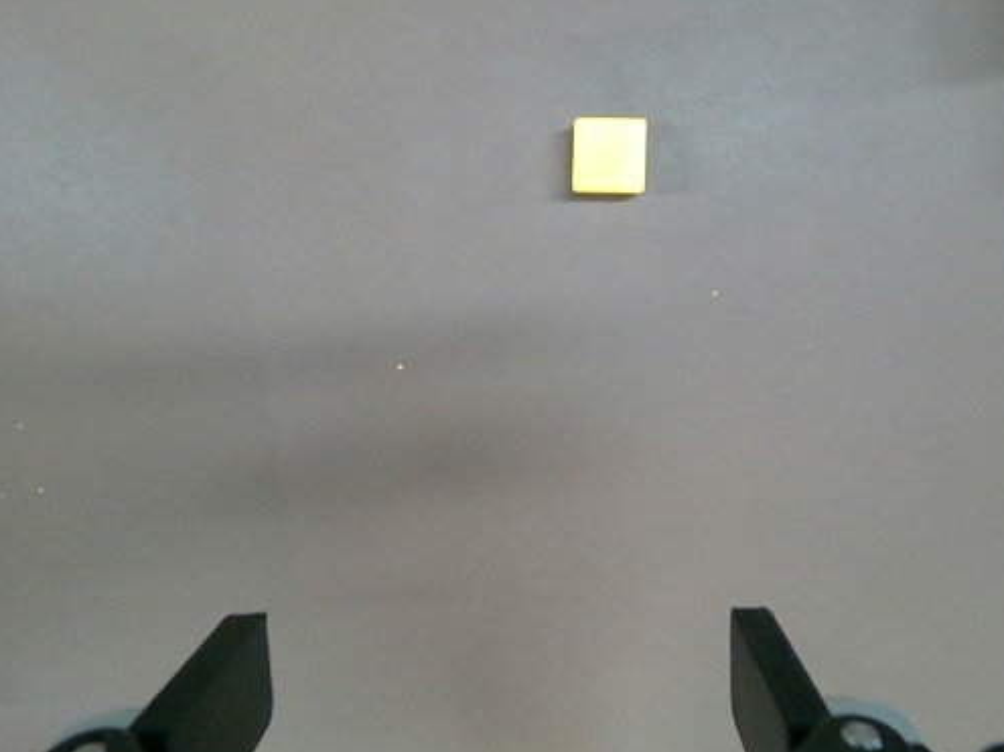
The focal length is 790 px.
- Hey, how wide's the yellow block at (611,157)? Tell me briefly.
- Just about 0.052 m.
